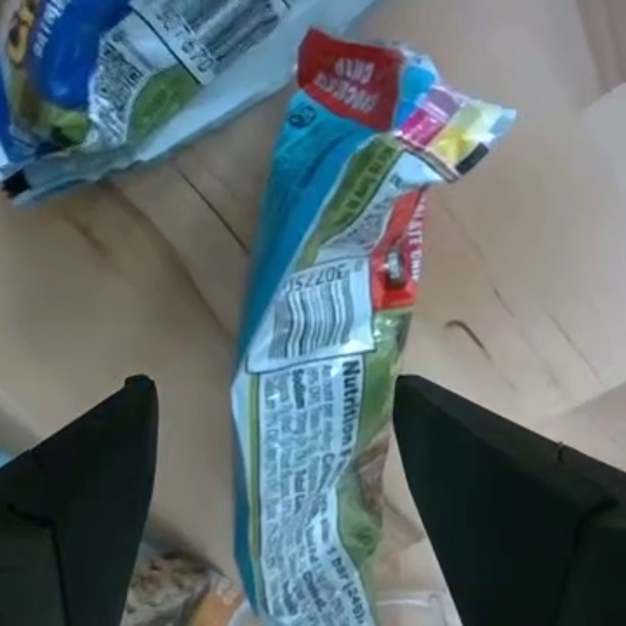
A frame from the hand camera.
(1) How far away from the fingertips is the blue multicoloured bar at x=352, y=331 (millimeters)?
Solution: 21
